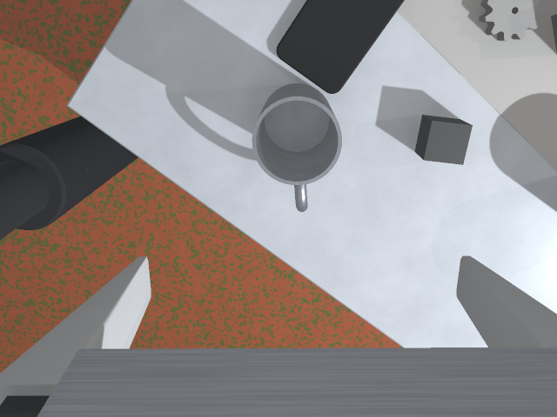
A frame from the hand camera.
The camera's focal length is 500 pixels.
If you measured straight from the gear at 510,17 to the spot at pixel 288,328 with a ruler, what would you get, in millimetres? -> 1200 mm.
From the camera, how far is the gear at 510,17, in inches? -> 17.0 in.
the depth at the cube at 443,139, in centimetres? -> 44.9 cm.
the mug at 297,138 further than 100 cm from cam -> No.
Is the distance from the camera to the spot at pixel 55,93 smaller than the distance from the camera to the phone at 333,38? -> No.
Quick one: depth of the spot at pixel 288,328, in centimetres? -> 149.8 cm.
